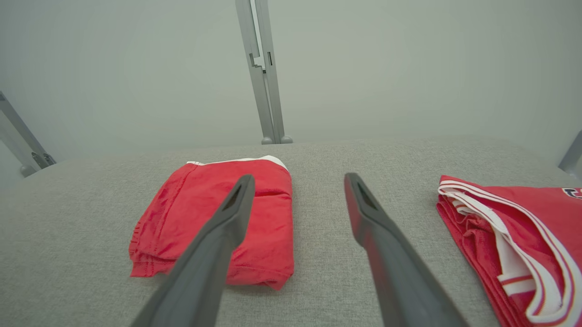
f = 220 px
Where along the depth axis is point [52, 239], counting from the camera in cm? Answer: 28.6 cm
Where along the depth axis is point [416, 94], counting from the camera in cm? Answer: 64.0 cm
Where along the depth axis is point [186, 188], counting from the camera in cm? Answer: 26.5 cm
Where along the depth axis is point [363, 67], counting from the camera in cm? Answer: 61.9 cm
